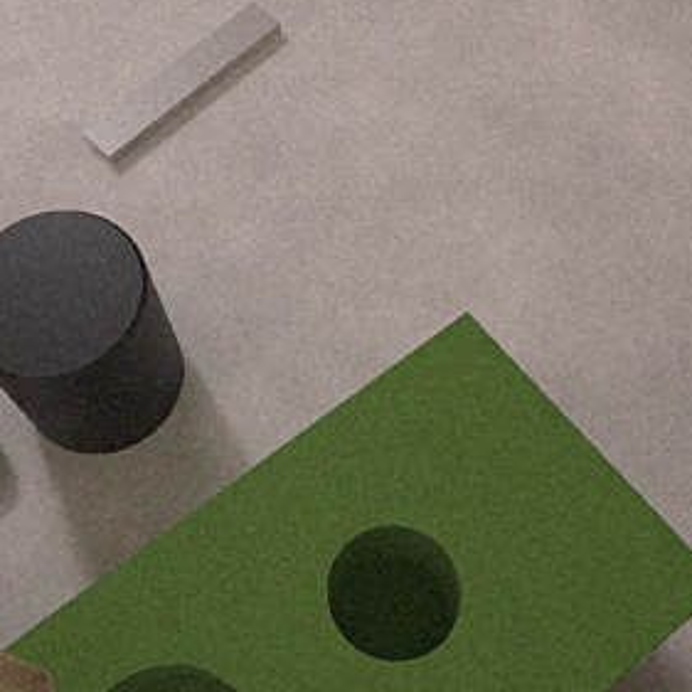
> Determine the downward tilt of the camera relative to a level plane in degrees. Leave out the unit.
66
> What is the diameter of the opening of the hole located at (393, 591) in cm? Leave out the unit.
3
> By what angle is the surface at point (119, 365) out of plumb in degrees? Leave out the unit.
1
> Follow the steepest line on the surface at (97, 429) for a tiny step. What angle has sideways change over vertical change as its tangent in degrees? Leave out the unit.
0
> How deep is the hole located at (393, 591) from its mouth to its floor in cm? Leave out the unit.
4
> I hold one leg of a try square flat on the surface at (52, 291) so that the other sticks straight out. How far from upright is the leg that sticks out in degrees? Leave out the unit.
0
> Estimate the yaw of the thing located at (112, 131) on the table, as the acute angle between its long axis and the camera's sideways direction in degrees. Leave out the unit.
45
